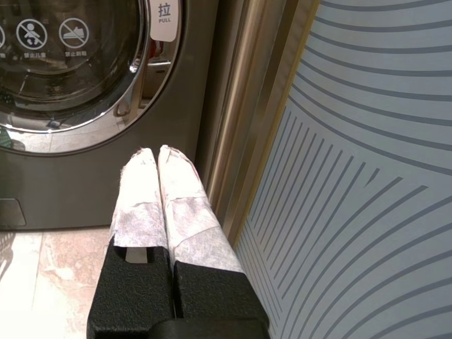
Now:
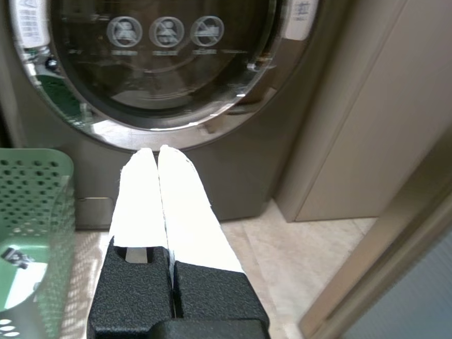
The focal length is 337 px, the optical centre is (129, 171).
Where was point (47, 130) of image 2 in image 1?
out of view
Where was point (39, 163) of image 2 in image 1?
out of view
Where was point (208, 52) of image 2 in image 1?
[78, 54]
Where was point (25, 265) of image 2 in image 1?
out of view
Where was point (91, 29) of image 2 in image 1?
out of view
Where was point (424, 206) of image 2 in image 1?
[245, 211]
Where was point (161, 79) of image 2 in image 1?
[38, 81]
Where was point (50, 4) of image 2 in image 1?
out of view
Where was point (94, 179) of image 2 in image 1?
out of view
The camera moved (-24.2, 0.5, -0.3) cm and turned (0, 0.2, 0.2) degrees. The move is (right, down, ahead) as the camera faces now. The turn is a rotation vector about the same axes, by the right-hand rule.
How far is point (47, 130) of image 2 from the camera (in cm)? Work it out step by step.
Match in image 1: out of view, so can't triangulate
Depth ≈ 72.8 cm
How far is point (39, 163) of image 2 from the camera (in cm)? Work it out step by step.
Match in image 1: out of view, so can't triangulate
Depth ≈ 76.8 cm
